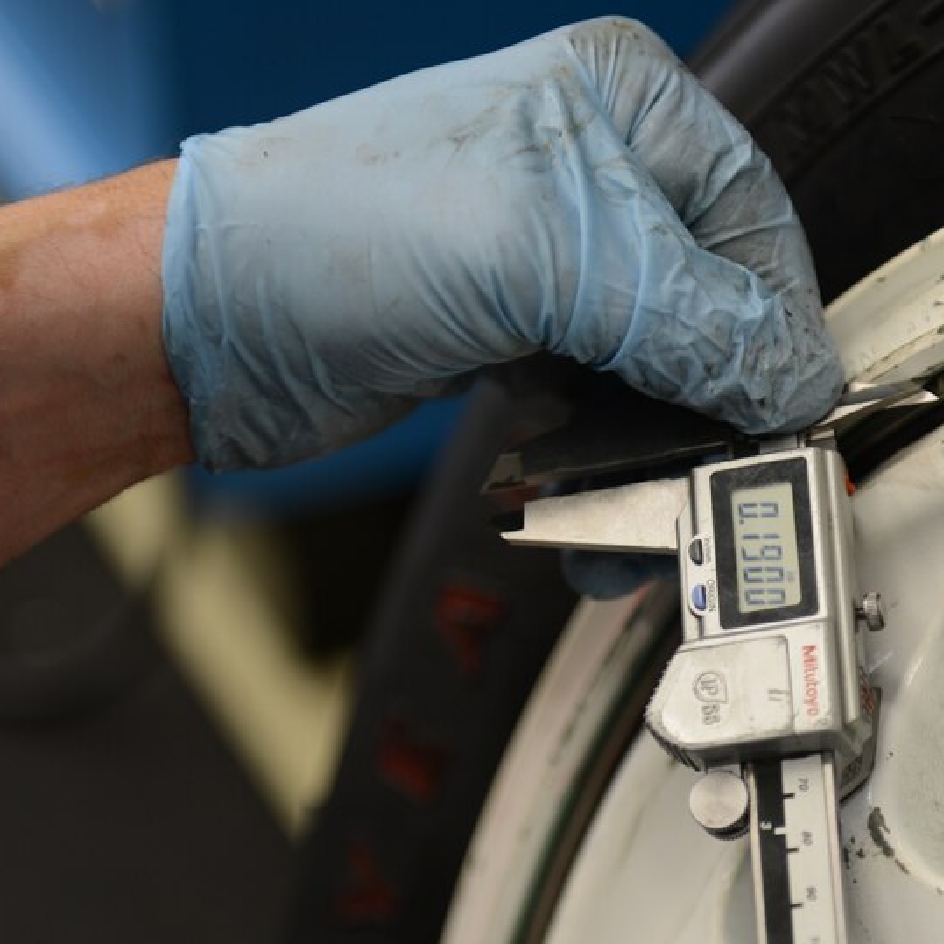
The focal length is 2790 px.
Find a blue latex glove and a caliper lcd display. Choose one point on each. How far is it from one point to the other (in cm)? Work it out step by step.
Blue latex glove: at (489, 251), depth ≈ 53.7 cm
Caliper lcd display: at (764, 543), depth ≈ 52.3 cm
Gap in the image plane ≈ 7.6 cm
Depth gap = 53.7 - 52.3 = 1.4 cm
Straight-line distance = √(gap in the image plane² + depth gap²) = √(7.6² + 1.4²) = 7.7 cm
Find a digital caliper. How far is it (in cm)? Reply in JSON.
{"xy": [757, 669], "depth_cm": 51.9}
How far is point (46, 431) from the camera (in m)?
0.589
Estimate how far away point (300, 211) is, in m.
0.552
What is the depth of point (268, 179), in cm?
55.5
